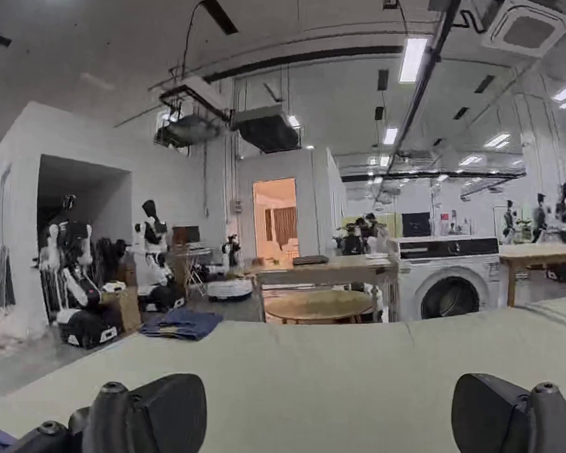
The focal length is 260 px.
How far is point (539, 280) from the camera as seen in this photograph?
269.2 centimetres

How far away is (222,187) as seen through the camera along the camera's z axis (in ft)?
20.262

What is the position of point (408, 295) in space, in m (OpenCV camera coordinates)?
(0.639, 0.348, 1.198)

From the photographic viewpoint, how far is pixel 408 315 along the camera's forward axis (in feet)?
3.926

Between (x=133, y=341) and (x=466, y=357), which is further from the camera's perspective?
(x=133, y=341)

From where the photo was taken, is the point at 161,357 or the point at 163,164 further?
the point at 163,164

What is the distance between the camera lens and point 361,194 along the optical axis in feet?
27.221

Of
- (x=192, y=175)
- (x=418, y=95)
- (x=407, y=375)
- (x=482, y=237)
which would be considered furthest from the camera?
(x=192, y=175)

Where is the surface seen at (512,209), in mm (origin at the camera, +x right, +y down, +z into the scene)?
(5453, -584, 4655)

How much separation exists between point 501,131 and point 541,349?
27.033 ft

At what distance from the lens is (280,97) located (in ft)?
24.183

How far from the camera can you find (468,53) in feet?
14.212

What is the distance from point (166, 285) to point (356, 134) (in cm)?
757.5

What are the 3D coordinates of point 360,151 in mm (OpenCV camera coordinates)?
(2574, -2595, 8440)

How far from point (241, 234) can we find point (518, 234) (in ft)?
22.863

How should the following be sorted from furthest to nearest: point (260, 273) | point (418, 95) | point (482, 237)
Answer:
point (418, 95)
point (260, 273)
point (482, 237)

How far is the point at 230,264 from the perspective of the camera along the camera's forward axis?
3.776 meters

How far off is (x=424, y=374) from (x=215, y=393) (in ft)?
1.517

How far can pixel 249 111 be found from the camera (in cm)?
522.7

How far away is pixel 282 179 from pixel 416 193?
426.2 centimetres

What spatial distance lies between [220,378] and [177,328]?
1.217 ft

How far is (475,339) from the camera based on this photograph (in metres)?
0.553

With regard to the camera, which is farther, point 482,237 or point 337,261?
point 337,261
